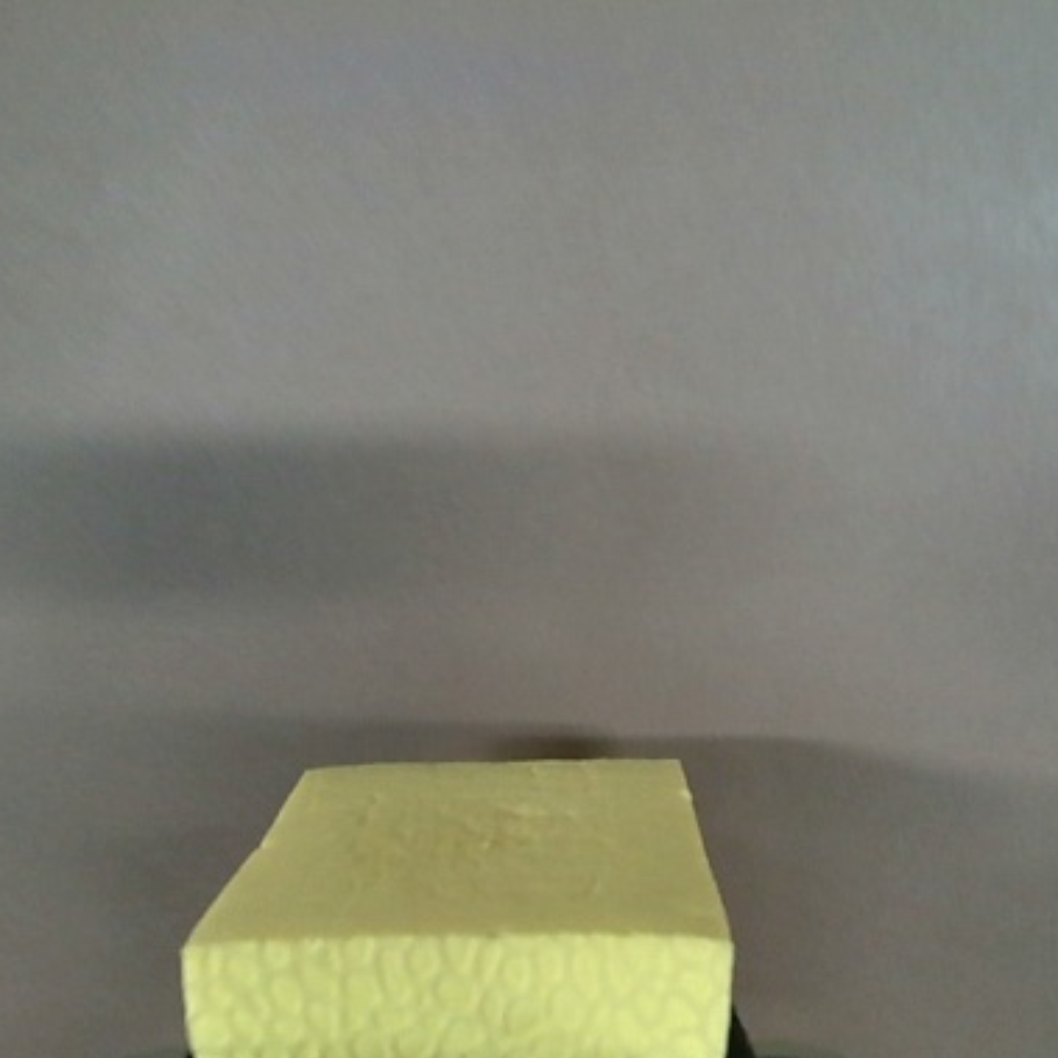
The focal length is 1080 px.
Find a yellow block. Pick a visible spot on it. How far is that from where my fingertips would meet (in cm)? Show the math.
Where the fingertips would meet: pixel (488, 978), depth ≈ 16.4 cm
Yellow block: pixel (456, 978), depth ≈ 10.8 cm
Ahead = object depth − fingertip depth = 10.8 − 16.4 = -5.6 cm
Right of the fingertips ≈ 0.0 cm
Down from the fingertips ≈ -2.0 cm
Straight-line distance = √(ahead² + right² + down²) = √((-5.6)² + 0.0² + (-2.0)²) = 5.9 cm
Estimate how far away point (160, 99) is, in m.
0.193
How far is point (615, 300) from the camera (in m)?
0.188
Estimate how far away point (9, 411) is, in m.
0.209
